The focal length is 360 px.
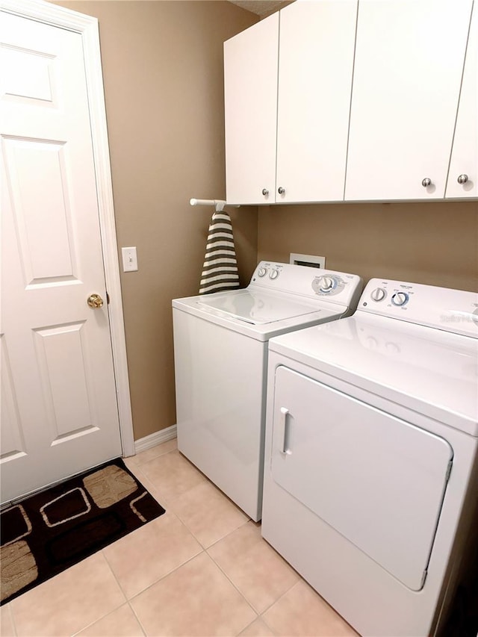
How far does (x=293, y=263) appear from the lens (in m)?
2.15

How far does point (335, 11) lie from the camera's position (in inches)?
51.0

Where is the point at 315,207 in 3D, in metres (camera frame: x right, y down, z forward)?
(0.42, -0.60, 1.95)

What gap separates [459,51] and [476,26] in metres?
0.06

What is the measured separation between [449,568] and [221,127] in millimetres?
2184

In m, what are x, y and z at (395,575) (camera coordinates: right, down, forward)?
(0.45, 0.75, 1.03)

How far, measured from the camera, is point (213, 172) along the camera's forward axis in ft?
6.80

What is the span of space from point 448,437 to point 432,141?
0.90m

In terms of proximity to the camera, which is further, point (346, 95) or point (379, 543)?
point (346, 95)

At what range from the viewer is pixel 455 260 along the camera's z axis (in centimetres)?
144

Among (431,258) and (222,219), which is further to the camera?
(222,219)

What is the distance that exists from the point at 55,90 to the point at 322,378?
5.29 ft

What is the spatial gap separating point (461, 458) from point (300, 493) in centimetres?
62

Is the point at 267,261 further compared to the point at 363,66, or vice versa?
the point at 267,261

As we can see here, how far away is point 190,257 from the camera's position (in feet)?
6.81

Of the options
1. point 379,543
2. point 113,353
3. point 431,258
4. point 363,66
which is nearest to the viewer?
point 379,543

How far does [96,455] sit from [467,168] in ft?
6.96

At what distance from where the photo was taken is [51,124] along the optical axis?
152cm

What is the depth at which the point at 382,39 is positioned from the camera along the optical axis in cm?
119

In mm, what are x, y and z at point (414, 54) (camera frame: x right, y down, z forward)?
(554, -834, 1126)

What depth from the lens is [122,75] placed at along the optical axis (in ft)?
5.43

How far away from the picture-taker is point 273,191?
170cm

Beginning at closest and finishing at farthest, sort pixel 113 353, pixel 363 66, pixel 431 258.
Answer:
pixel 363 66 < pixel 431 258 < pixel 113 353
